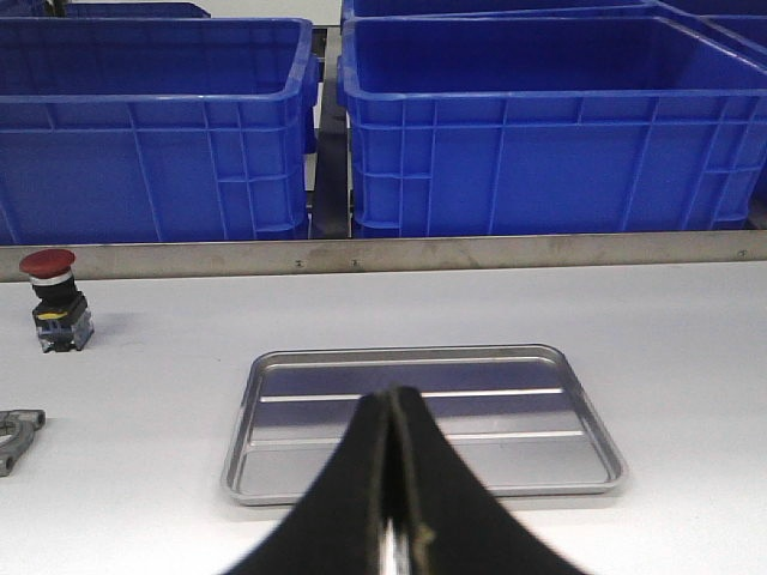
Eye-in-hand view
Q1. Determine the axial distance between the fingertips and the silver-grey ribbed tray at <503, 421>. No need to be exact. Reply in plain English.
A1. To be level with the silver-grey ribbed tray at <503, 421>, the gripper must still advance 24 cm.

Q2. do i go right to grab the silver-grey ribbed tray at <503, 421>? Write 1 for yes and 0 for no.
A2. 1

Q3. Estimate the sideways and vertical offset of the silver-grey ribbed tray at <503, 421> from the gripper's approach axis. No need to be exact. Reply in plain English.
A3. The sideways and vertical offset from the gripper's axis to the silver-grey ribbed tray at <503, 421> is 8 cm right and 16 cm down.

